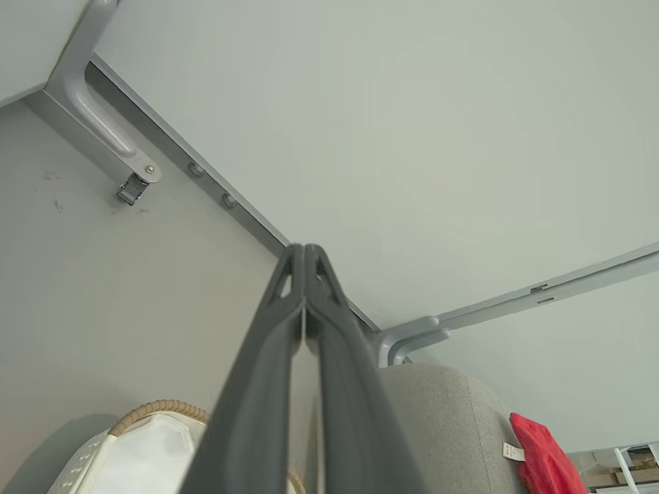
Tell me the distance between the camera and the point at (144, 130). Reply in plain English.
I'd say 64.5 cm.

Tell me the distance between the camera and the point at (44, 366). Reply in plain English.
I'd say 37.4 cm.

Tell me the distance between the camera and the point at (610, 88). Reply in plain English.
I'd say 50.1 cm.

